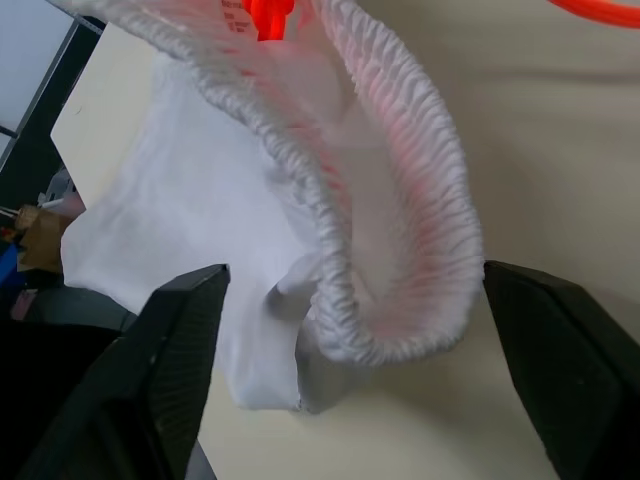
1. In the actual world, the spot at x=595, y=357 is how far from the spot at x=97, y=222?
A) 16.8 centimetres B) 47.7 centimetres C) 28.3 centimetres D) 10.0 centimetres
C
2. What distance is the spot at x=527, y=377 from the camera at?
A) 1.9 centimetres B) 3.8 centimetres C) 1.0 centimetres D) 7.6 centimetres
D
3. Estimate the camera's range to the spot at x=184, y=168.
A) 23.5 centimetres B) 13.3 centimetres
A
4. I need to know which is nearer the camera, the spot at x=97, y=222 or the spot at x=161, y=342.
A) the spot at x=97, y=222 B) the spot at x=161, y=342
B
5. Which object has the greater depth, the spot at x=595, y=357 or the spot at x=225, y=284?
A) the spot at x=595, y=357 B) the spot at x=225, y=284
B
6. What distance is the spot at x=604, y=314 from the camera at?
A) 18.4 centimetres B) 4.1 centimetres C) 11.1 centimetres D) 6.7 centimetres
D
